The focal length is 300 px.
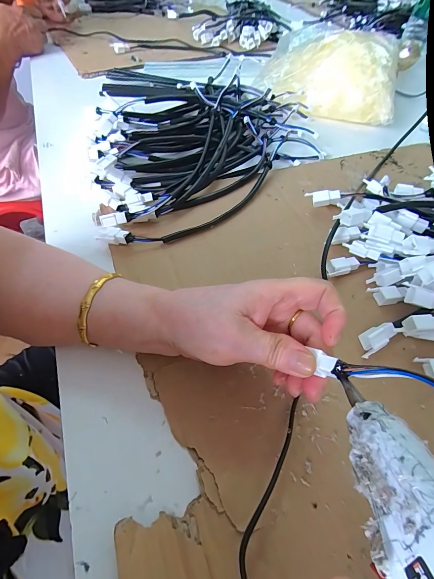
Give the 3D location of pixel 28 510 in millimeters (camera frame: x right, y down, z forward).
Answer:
(-124, 146, 197)

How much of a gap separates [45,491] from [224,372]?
146mm

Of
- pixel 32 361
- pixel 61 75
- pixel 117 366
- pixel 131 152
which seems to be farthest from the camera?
pixel 61 75

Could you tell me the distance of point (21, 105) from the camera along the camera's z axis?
813mm

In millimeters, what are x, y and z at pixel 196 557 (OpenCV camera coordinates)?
(-12, 160, 179)

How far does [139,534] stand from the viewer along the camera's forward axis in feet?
0.585

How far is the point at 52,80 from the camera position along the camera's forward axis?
598mm

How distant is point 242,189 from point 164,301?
23.5 cm

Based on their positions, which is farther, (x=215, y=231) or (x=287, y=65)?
(x=287, y=65)

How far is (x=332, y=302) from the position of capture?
0.189m

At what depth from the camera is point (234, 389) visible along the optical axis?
233 mm

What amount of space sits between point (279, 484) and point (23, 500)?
0.167m

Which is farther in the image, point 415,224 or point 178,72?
point 178,72

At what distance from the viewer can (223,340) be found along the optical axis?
180 millimetres

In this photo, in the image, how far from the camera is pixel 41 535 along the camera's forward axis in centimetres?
20.6

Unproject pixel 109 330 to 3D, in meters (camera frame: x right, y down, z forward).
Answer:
(-0.078, 0.030, 0.218)

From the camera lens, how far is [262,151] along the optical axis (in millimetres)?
425

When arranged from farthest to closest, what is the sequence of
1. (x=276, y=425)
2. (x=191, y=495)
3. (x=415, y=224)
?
(x=415, y=224)
(x=276, y=425)
(x=191, y=495)

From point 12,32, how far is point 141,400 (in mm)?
794

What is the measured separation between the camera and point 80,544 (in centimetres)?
18.2

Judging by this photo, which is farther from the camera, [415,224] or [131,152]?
[131,152]

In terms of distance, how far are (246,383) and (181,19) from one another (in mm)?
1070

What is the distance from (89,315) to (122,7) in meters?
1.197
